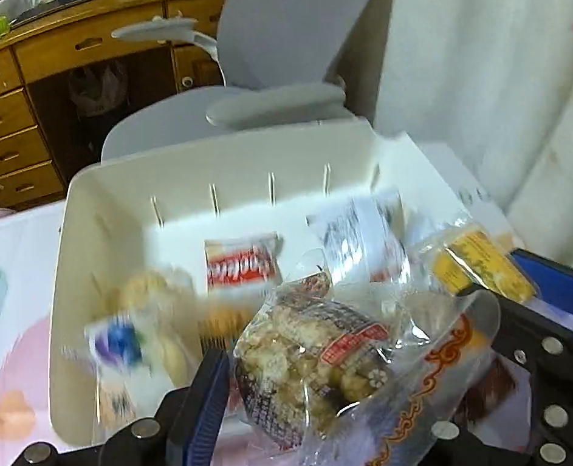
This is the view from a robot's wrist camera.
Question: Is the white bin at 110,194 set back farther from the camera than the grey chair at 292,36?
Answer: no

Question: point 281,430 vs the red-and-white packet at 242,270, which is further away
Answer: the red-and-white packet at 242,270

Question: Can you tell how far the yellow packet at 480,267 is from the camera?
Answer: around 13.7 cm

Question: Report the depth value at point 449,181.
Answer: around 42.9 cm

